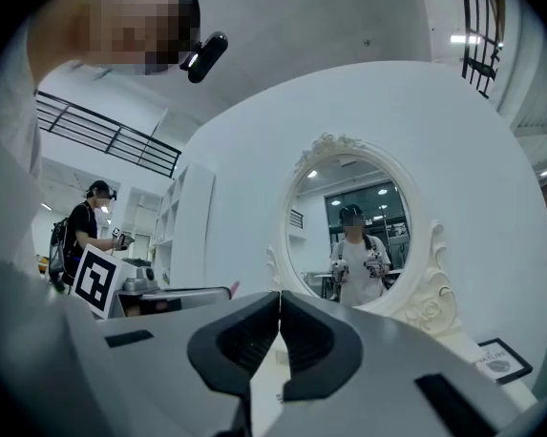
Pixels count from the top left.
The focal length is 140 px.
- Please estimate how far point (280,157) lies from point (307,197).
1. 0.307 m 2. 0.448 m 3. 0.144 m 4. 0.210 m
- 1
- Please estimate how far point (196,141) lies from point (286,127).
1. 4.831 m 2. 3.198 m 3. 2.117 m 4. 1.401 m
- 3
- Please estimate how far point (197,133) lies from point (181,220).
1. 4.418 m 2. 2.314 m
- 2
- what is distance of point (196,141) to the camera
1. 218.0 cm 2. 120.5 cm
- 1
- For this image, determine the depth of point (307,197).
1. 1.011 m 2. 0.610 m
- 2
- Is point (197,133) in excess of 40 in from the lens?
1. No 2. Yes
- 2
